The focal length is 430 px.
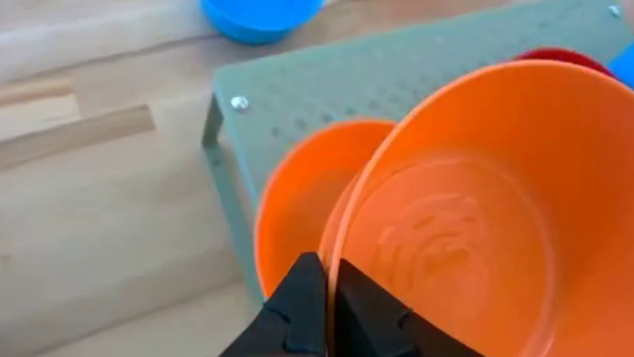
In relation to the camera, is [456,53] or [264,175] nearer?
[264,175]

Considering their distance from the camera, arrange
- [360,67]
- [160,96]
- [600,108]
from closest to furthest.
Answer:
1. [600,108]
2. [360,67]
3. [160,96]

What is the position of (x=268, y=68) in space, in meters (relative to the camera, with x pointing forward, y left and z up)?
(0.249, 0.029, 0.063)

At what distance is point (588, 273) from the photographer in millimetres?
151

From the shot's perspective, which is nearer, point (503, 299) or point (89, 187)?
point (503, 299)

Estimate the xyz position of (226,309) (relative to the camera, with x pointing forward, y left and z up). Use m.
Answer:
(0.340, 0.075, -0.107)

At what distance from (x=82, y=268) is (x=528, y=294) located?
0.306 metres

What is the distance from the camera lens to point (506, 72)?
0.121 metres

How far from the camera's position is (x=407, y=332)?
6.7 centimetres

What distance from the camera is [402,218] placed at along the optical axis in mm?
138

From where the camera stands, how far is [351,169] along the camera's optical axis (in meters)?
0.212

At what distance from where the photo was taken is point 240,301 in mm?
345

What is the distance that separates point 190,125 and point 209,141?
2.3 centimetres

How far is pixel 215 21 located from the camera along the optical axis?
367 mm

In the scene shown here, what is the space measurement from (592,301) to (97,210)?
0.324 metres

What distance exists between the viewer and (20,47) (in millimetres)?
337

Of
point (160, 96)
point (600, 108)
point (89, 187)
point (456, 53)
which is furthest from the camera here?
point (160, 96)

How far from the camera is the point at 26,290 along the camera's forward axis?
0.301 m

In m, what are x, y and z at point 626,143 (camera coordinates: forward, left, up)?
(0.137, -0.096, 0.011)

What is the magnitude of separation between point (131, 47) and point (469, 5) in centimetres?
35.5

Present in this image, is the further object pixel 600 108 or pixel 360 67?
pixel 360 67

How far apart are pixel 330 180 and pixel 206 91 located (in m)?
0.214

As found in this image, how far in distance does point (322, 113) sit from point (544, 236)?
139 mm
